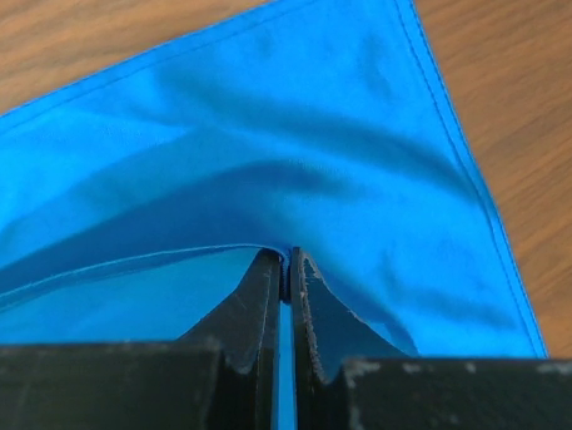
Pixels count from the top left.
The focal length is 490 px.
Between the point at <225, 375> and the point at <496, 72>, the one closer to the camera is the point at <225, 375>.
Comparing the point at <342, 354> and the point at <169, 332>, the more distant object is the point at <169, 332>.
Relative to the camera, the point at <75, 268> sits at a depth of 20.0cm.
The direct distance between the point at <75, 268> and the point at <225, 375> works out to 17.8cm.
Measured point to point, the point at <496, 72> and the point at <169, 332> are 17.7cm apart.
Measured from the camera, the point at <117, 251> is 20.1cm away.
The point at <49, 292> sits 20.1cm from the camera.
